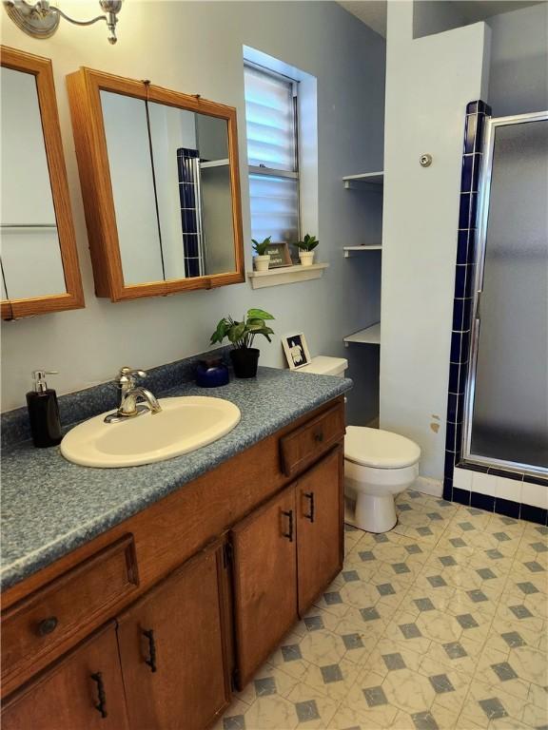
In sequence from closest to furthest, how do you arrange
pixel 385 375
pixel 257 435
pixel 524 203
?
1. pixel 257 435
2. pixel 524 203
3. pixel 385 375

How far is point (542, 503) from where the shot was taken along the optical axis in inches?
90.6

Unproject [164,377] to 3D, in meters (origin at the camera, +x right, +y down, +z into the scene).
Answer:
(-0.39, 0.05, 1.73)

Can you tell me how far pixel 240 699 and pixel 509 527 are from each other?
1.49 meters

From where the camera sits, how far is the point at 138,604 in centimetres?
106

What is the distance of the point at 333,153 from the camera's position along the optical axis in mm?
2676

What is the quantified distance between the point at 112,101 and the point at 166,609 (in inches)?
54.4

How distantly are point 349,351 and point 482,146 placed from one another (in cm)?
133

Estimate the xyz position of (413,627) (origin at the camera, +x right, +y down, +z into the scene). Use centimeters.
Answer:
(50, 94, 175)

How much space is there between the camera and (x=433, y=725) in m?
1.40

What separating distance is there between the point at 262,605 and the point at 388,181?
6.52ft

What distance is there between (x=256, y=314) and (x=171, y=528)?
0.98 metres

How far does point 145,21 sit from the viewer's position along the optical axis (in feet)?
5.13

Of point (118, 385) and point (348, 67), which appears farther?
point (348, 67)

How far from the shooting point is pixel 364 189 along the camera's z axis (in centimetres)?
303

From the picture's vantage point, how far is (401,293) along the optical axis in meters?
2.52

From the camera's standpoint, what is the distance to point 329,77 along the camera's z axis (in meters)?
2.55

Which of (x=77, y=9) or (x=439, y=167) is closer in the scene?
(x=77, y=9)

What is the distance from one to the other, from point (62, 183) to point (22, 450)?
706 millimetres

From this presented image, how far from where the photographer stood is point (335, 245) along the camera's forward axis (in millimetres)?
2801

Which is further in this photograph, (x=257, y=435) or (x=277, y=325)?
(x=277, y=325)

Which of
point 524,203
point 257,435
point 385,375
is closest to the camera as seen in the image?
point 257,435

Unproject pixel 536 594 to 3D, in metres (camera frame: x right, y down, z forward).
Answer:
(1.01, 0.88, 1.89)
